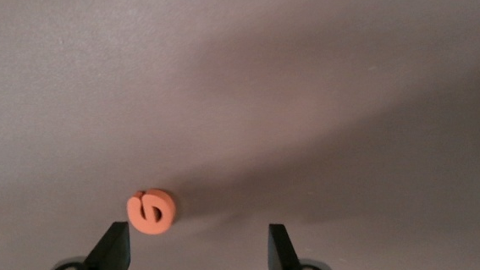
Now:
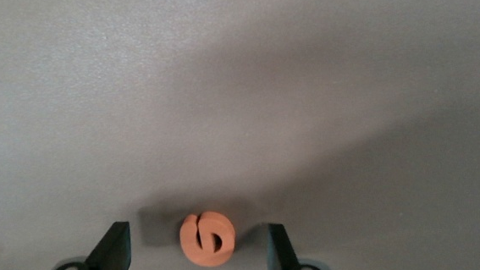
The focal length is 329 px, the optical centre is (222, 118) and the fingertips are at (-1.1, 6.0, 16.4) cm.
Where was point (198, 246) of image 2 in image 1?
[142, 218]
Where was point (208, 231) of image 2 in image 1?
[150, 205]
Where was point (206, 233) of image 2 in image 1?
[148, 206]
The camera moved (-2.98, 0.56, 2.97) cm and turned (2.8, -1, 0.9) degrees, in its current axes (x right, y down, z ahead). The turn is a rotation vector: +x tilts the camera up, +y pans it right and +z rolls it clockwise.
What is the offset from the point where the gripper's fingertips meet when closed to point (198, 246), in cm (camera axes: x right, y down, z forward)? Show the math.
In image 1: (142, 218)
Lens distortion: small
With the camera's turn undone = (142, 218) rotated by (-2.8, 1, -0.9) degrees = (149, 237)
Parallax in x = 149 − 198 = -49 px
Pixels from centre = 149 − 222 = -73 px
Depth = (focal length × move right − pixels from centre × move ahead) / parallax = (329 × (-2.98) − (-73) × 2.97) / (-49) = (-980.42 − (-216.81)) / (-49) = -763.61 / (-49) = 15.6 cm
Right of the camera = (x − centre x) × depth / focal length = (198 − 222) × 15.6 / 329 = -1.1 cm
Down from the camera = (y − centre y) × depth / focal length = (246 − 118) × 15.6 / 329 = 6.1 cm
From the fingertips = (right, down, depth) − fingertips = (-1.1, 6.1, 15.6) − (-1.1, 6.0, 16.4) = (0.0, 0.1, -0.8) cm
Between the fingers? yes
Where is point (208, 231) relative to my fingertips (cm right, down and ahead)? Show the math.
In image 1: (150, 205)
Lens distortion: small
With the camera's turn undone = (150, 205) rotated by (-2.8, 1, -0.9) degrees = (157, 223)
Parallax in x = 157 − 208 = -51 px
Pixels from centre = 157 − 222 = -65 px
Depth = (focal length × move right − pixels from centre × move ahead) / parallax = (329 × (-2.98) − (-65) × 2.97) / (-51) = (-980.42 − (-193.05)) / (-51) = -787.37 / (-51) = 15.4 cm
Right of the camera = (x − centre x) × depth / focal length = (208 − 222) × 15.4 / 329 = -0.7 cm
Down from the camera = (y − centre y) × depth / focal length = (231 − 118) × 15.4 / 329 = 5.3 cm
From the fingertips = (right, down, depth) − fingertips = (-0.7, 5.3, 15.4) − (-1.1, 6.0, 16.4) = (0.4, -0.7, -1.0) cm
Between the fingers? yes
